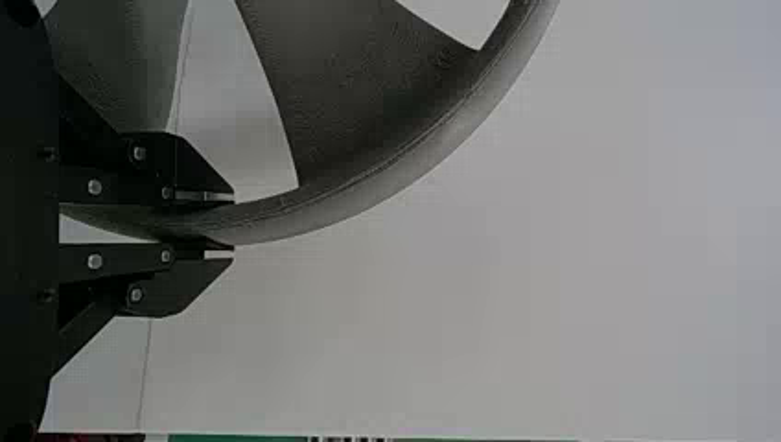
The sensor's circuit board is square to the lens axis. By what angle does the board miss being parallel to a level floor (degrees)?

9°

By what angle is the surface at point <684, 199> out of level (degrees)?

0°

